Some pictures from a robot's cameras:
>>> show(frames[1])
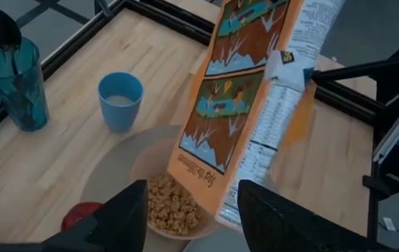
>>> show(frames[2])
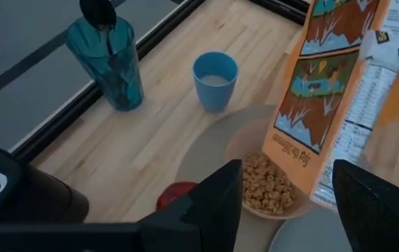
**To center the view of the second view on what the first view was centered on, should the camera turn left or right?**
right

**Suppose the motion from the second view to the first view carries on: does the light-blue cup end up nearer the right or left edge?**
left

